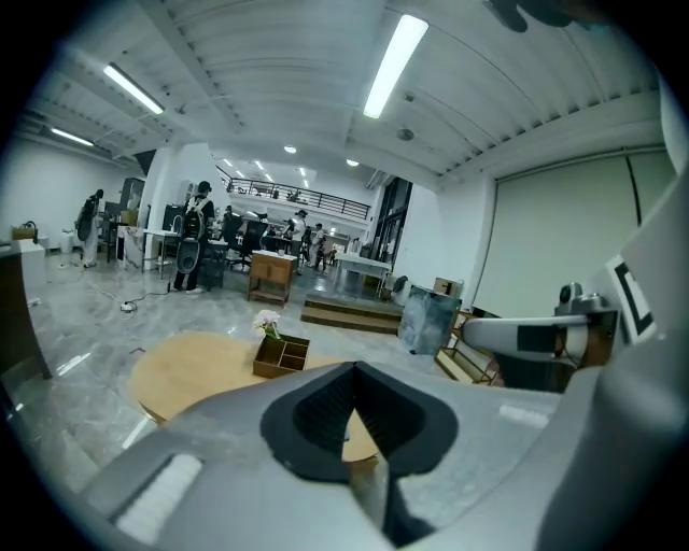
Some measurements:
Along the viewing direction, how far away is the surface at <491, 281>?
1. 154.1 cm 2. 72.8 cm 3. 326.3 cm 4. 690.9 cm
1
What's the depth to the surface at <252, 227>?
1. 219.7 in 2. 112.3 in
2
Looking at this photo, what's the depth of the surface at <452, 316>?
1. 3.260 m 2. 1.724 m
2
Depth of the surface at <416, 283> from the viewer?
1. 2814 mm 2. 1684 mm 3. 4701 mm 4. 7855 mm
1
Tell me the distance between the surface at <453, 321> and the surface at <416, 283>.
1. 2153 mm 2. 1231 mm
2
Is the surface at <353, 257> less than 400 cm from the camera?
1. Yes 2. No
1
